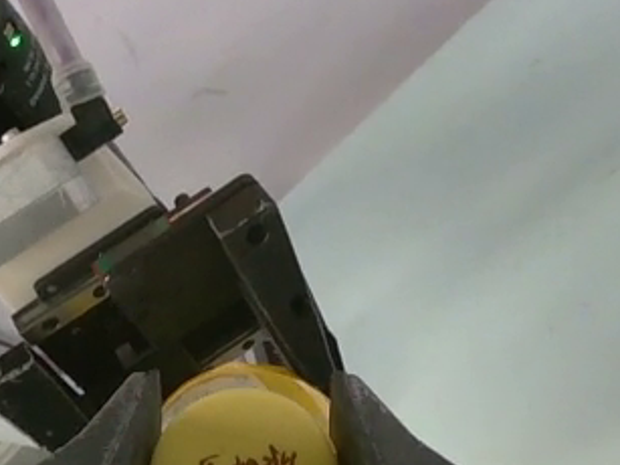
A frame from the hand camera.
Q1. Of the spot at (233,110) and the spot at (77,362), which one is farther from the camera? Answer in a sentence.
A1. The spot at (233,110) is further.

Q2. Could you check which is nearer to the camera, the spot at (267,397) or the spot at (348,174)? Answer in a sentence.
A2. The spot at (267,397) is closest.

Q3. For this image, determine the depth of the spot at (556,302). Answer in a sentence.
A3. It's 22.4in away.

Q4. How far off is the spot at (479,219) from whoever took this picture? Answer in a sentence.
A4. That's 25.7in.

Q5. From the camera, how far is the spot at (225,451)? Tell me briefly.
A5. About 4.4in from the camera.

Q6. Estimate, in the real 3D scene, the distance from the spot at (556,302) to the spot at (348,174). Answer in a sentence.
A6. I get 11.0in.

